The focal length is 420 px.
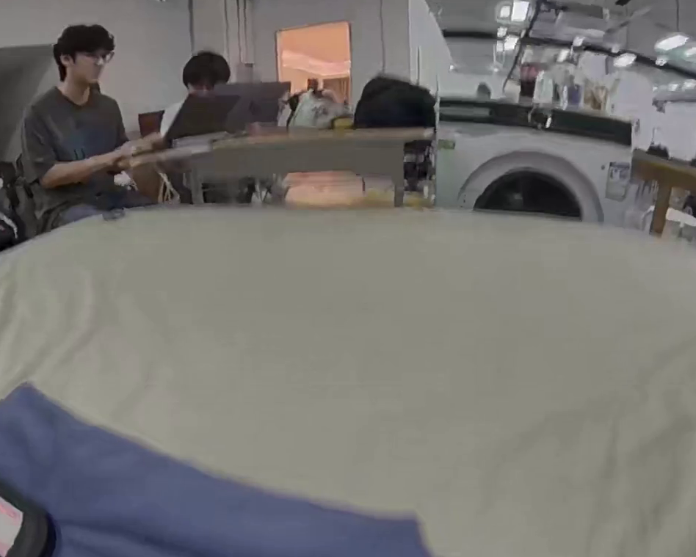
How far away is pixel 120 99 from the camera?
4536 millimetres

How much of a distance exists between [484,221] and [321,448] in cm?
69.4

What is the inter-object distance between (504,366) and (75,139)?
5.720 ft

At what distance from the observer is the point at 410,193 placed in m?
1.339

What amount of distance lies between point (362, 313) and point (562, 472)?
0.771 feet

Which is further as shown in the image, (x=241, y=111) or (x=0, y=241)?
(x=0, y=241)

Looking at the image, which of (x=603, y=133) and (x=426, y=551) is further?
(x=603, y=133)

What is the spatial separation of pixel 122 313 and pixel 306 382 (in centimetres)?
26.2

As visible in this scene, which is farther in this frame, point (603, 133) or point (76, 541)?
point (603, 133)

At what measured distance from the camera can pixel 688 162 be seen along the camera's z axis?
1.033 metres

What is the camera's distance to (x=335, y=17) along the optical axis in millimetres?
5477

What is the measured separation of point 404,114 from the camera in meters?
1.160

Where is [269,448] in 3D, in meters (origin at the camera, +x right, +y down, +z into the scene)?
(-0.046, 0.097, 0.224)

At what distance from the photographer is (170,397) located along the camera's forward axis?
27.4cm

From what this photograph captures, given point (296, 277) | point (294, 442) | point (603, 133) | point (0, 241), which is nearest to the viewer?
point (294, 442)

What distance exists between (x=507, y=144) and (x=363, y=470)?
1146 mm

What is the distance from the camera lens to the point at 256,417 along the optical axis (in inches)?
9.83

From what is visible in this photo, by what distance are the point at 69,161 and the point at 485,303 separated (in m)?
1.638

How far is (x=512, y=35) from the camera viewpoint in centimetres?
641.6

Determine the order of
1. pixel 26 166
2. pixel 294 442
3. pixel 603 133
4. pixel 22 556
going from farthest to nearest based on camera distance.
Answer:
pixel 26 166, pixel 603 133, pixel 294 442, pixel 22 556

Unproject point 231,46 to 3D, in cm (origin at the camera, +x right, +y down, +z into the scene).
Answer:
(-163.4, -344.6, 545.9)

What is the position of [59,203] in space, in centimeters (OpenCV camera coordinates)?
(-109.6, -35.3, 137.4)

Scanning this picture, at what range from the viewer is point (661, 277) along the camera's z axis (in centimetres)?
51.1
